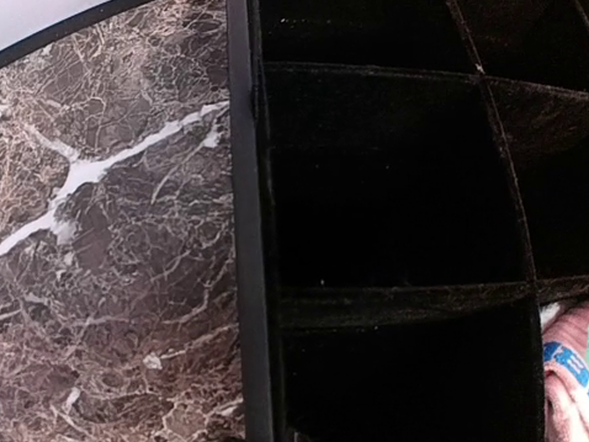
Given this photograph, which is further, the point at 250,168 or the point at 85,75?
the point at 85,75

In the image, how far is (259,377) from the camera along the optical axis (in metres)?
0.081

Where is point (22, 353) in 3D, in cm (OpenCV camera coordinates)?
(-10.9, 5.4, 14.1)

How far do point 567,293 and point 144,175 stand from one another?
17.1 cm

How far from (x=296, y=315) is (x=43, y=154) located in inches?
5.41

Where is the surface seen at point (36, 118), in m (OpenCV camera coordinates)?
(-0.122, -0.050, 0.171)

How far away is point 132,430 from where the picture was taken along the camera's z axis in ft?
0.456

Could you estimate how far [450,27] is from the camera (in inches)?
5.94

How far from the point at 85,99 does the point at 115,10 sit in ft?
0.206

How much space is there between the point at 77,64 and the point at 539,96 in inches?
8.31

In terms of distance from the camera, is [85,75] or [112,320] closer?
[112,320]

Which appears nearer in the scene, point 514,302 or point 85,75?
point 514,302

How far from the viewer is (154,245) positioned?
0.530 ft

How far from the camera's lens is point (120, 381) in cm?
14.4

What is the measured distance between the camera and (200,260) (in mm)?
162

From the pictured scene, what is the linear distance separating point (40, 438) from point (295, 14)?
0.718 ft

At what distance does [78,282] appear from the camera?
0.501 ft

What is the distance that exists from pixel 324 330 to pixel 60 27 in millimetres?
206

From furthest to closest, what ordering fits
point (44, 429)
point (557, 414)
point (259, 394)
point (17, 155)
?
point (17, 155)
point (44, 429)
point (557, 414)
point (259, 394)

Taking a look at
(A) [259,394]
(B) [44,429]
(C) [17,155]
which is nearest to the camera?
(A) [259,394]

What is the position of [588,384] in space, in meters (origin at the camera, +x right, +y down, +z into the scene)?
(0.096, 0.052, 0.108)

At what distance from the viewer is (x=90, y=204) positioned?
0.163 m

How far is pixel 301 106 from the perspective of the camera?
0.474 feet
